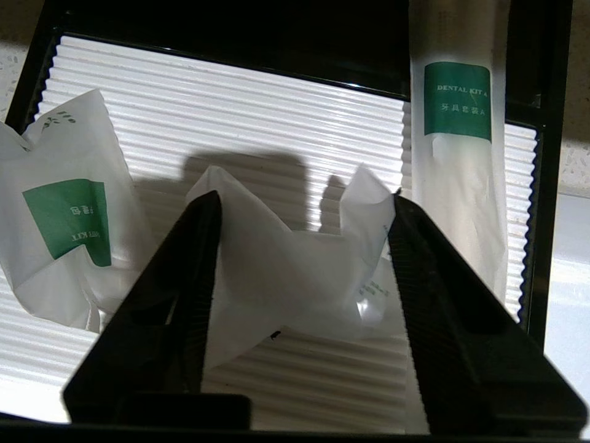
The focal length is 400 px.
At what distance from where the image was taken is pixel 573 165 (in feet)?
0.792

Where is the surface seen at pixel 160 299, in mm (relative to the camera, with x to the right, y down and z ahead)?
(-29, 17, 83)

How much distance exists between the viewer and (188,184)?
0.497 feet

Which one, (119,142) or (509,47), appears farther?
(509,47)

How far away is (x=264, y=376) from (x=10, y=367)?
3.55 inches

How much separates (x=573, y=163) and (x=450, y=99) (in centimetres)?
13.8

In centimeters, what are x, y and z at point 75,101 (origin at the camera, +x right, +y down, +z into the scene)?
(-8.1, -4.5, 14.3)

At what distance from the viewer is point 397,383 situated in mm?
143

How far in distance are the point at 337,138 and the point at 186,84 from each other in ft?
0.207

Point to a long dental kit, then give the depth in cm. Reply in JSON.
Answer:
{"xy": [458, 160], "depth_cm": 14.8}

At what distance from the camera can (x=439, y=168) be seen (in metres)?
0.148

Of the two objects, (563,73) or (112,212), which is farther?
(563,73)

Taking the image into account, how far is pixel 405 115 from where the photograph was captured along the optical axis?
0.160 metres

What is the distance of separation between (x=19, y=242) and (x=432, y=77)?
0.497ft

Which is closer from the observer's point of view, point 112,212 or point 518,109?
point 112,212

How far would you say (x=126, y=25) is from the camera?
15.7 cm

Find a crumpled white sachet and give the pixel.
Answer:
[295, 271]

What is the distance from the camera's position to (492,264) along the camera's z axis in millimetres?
148

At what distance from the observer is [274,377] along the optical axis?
5.51 inches

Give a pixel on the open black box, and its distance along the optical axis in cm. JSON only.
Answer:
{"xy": [548, 184], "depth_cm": 16.3}
